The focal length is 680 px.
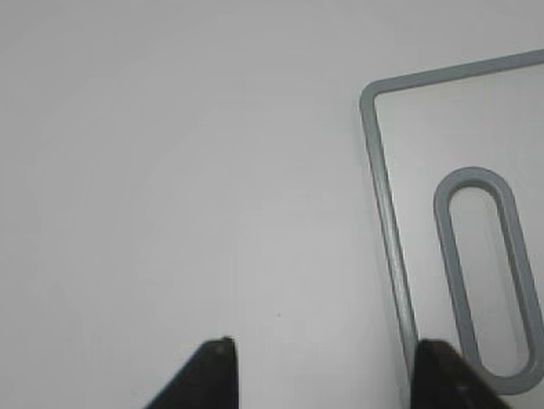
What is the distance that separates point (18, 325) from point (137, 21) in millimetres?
184

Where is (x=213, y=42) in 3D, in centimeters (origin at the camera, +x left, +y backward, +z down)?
(3.3, -39.3, -9.3)

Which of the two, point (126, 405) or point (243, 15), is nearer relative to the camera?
point (126, 405)

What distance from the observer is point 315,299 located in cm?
35.2

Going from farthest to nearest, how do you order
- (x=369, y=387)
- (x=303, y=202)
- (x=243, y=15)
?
(x=243, y=15)
(x=303, y=202)
(x=369, y=387)

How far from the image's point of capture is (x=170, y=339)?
0.362m

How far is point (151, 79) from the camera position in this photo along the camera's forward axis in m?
0.395

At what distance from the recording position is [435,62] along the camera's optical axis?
366mm

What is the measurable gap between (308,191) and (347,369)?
0.314 feet

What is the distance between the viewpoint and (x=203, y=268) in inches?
14.44

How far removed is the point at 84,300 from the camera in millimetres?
375

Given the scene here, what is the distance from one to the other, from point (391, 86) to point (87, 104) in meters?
0.174

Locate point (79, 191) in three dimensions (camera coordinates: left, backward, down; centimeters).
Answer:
(10.8, -38.9, -0.7)

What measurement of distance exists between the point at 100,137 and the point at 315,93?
12.5 cm

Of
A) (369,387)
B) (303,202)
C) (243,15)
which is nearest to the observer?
(369,387)

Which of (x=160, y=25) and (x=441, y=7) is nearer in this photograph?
(x=441, y=7)

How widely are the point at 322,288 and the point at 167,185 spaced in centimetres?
10.4

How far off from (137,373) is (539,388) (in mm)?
203

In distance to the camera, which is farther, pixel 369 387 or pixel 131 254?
pixel 131 254

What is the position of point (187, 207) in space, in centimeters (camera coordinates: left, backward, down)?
(4.7, -37.5, 0.2)

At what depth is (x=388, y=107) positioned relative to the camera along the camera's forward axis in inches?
14.21

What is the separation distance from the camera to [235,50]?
390 mm

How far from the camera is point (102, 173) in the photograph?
389mm
